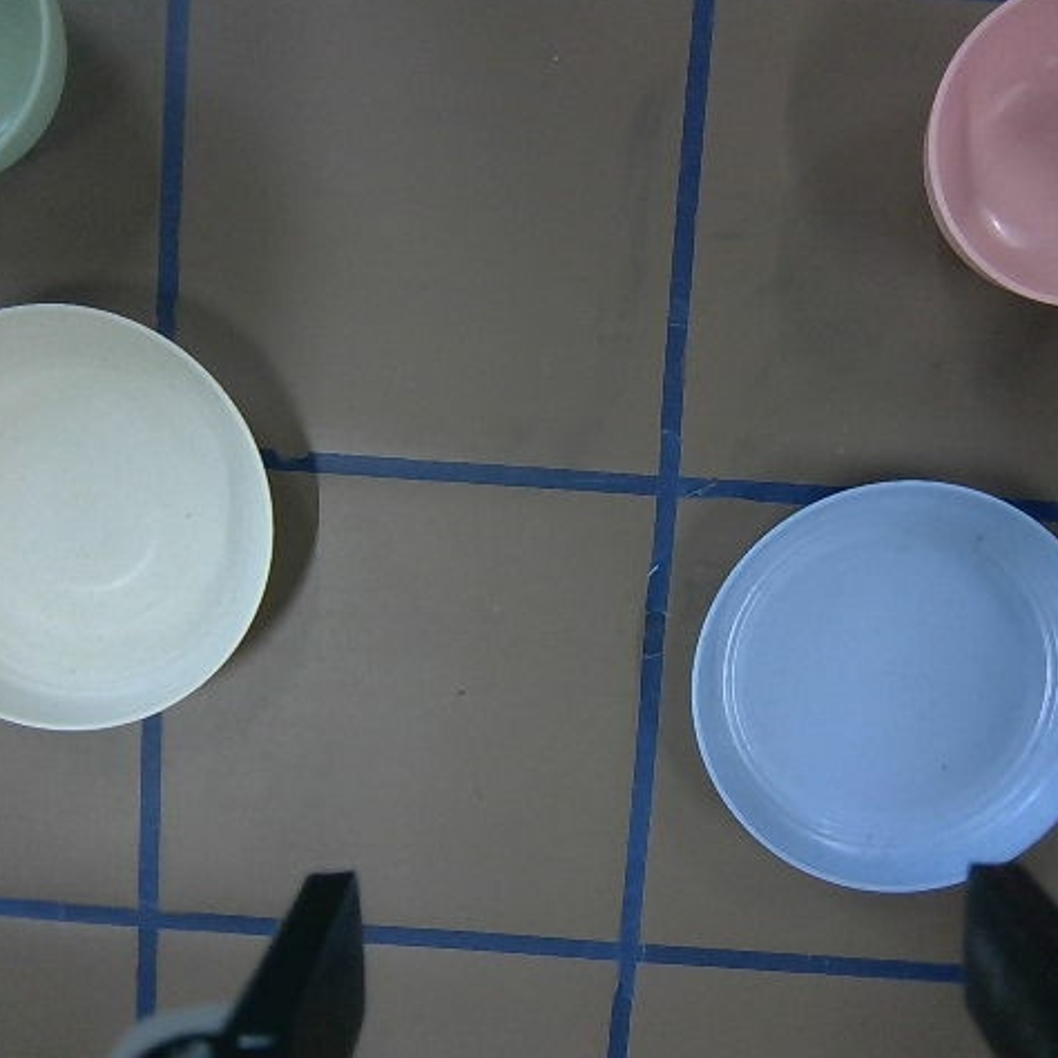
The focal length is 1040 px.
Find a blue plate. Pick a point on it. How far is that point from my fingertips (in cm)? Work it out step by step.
Where the fingertips would meet: at (656, 896), depth ≈ 16.0 cm
Blue plate: at (905, 688), depth ≈ 51.5 cm
Forward = object depth - fingertip depth = 51.5 - 16.0 = 35.5 cm
Right of the fingertips ≈ 14.9 cm
Down from the fingertips ≈ 2.5 cm
Total distance = √(forward² + right² + down²) = √(35.5² + 14.9² + 2.5²) = 38.6 cm
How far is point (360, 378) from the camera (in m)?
0.503
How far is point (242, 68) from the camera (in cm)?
48.7
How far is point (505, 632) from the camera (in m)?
0.516
